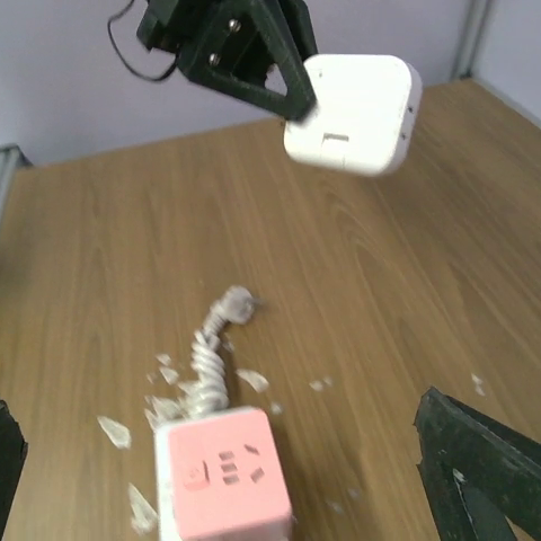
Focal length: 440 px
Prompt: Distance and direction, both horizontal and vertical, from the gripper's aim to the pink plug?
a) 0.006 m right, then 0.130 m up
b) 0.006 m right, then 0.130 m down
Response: b) 0.006 m right, then 0.130 m down

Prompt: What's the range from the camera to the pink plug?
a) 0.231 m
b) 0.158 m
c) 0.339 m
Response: a) 0.231 m

